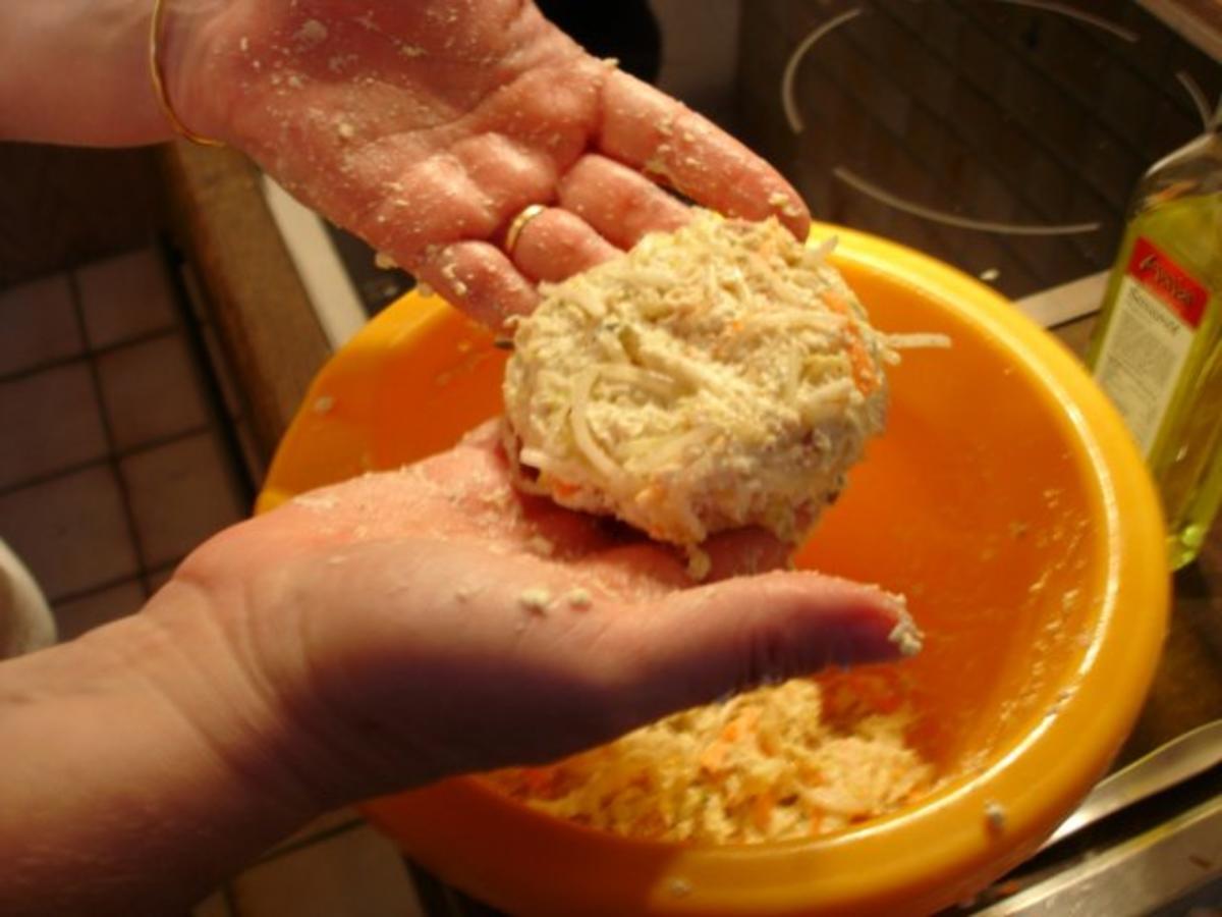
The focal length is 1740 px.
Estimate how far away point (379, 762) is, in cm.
35.5
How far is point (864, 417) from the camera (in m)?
0.421
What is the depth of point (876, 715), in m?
0.461
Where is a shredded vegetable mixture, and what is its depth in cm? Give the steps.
Pixel: (699, 384)
Edge pixels: (508, 414), (941, 340)
Apparent span = √((941 - 508)² + (414 - 340)²) = 439 px
Actual span ≈ 10.5 cm
Distance = focal length × actual span / apparent span = 1740 × 10.5 / 439 = 41.6 cm
